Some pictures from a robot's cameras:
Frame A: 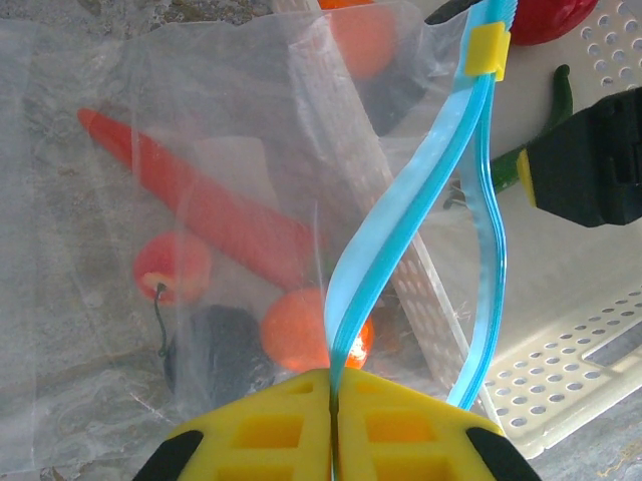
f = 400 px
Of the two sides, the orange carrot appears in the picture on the left.
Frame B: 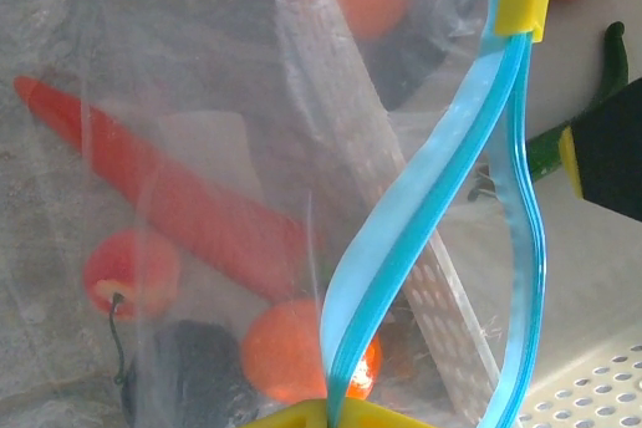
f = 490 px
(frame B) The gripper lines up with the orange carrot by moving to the left.
